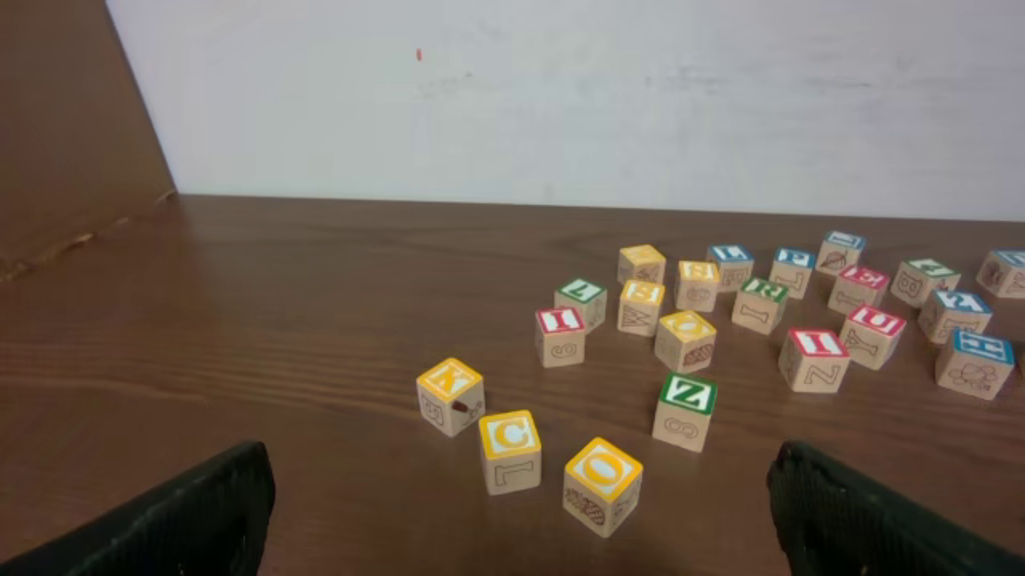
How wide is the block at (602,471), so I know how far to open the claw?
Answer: About 4 cm
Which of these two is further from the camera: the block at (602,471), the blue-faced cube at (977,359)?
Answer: The blue-faced cube
